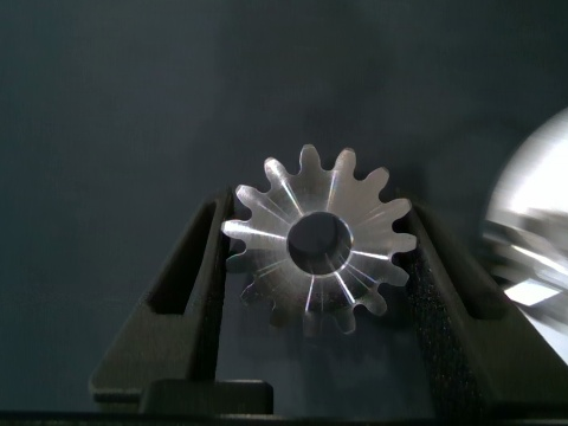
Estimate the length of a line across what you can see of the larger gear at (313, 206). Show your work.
Physical span ≈ 4.3 cm
Edges: (304, 146), (331, 315)
Span in pixels = √((331 − 304)² + (315 − 146)²) = 171 px
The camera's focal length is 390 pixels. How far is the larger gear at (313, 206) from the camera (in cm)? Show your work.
Distance = focal length × physical span ÷ span in pixels = 390 × 4.3 ÷ 171 = 9.8 cm
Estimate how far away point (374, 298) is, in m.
0.10
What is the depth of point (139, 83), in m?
0.19
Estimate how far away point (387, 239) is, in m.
0.10
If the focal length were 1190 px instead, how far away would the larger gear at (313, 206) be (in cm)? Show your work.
Distance = focal length × physical span ÷ span in pixels = 1190 × 4.3 ÷ 171 = 29.9 cm
